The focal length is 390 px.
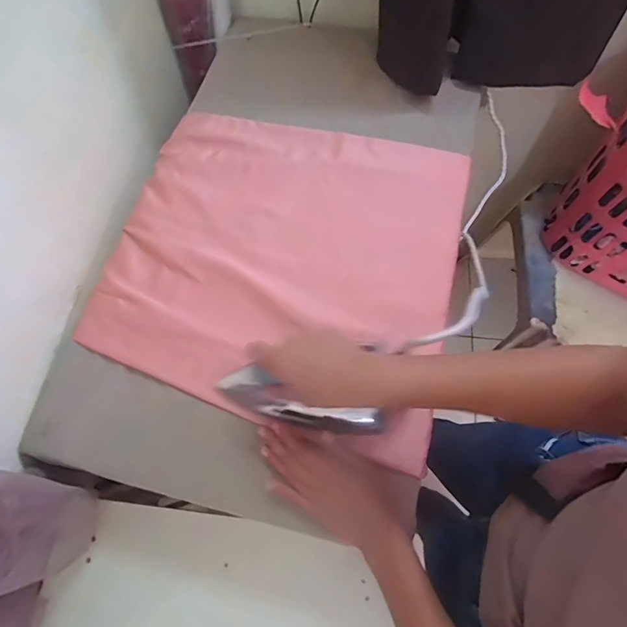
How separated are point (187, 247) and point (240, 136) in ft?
0.70

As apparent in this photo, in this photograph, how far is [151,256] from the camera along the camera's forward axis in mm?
555

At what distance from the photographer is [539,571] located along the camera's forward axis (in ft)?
0.95

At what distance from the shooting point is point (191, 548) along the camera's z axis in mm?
561

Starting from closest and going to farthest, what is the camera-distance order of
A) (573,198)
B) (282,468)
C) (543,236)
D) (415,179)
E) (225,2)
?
1. (282,468)
2. (415,179)
3. (225,2)
4. (573,198)
5. (543,236)

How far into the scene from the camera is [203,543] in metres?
0.57

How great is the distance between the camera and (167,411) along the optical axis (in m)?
0.47

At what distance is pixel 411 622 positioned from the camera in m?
0.35

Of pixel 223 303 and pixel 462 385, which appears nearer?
pixel 462 385

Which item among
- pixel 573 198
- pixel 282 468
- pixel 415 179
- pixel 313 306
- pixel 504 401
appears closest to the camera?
pixel 504 401

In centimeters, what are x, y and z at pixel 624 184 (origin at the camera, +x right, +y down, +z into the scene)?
(56.2, -23.5, 71.5)

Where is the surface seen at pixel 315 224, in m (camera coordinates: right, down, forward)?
(0.003, -0.131, 0.581)

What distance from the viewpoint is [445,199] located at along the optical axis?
0.59m

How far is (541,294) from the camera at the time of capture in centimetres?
95.4

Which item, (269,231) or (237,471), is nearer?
(237,471)

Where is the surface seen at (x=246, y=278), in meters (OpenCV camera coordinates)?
(-0.092, -0.049, 0.543)

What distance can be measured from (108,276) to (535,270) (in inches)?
36.93

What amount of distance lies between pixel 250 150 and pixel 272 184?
0.07 meters

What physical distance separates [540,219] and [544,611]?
3.118 feet

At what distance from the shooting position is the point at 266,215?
1.920 feet

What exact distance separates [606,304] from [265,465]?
2.936 feet

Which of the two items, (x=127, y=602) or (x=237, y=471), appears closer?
(x=237, y=471)

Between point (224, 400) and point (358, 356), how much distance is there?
0.21 m
